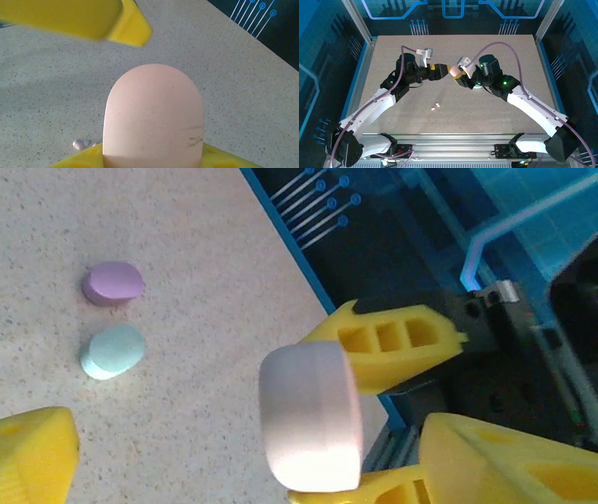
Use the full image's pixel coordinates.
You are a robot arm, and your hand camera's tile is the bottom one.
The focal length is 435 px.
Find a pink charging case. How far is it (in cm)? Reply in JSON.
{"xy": [311, 416], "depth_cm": 10.8}
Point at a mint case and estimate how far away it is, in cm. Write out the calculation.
Position in the image: (114, 352)
Opposite edges: (83, 367), (142, 335)
Size in the image = √((142 - 83)² + (367 - 335)²) = 67 px
True size ≈ 6.0 cm
Distance = focal length × true size / size in the image = 435 × 6.0 / 67 = 39.0 cm
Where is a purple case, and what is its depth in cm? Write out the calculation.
Position in the image: (114, 281)
Opposite edges: (81, 283), (144, 283)
Size in the image = 144 - 81 = 63 px
True size ≈ 6.1 cm
Distance = focal length × true size / size in the image = 435 × 6.1 / 63 = 42.1 cm
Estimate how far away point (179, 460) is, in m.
0.402
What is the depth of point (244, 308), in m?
0.584
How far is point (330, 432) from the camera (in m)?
0.107
